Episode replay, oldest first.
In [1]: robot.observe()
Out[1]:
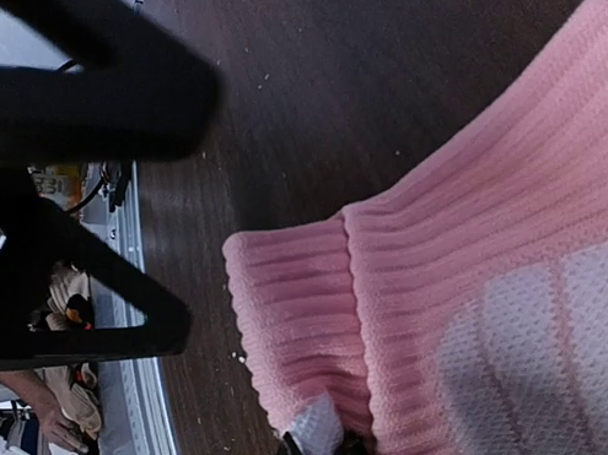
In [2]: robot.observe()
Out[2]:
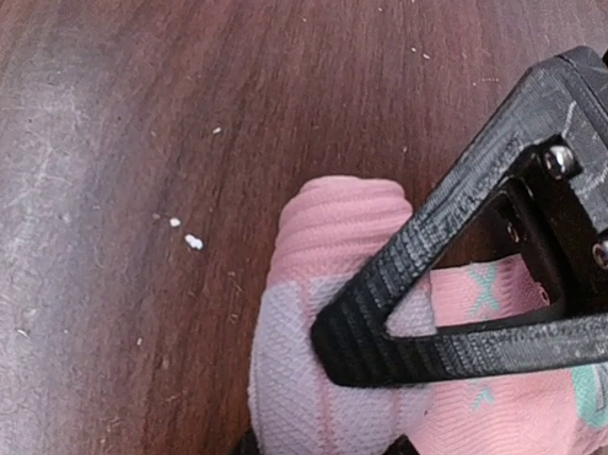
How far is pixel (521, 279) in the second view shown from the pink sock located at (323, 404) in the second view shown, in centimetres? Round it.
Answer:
8 centimeters
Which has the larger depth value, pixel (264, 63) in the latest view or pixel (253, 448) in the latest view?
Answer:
pixel (264, 63) in the latest view
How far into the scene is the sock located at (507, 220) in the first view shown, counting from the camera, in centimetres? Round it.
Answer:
7 centimeters
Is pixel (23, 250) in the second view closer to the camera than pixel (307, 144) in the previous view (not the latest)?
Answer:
yep
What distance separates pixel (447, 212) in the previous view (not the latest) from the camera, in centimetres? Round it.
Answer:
8 centimeters
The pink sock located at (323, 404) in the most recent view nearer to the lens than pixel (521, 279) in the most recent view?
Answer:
yep
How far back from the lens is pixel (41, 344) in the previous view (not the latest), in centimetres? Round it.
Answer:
11 centimeters
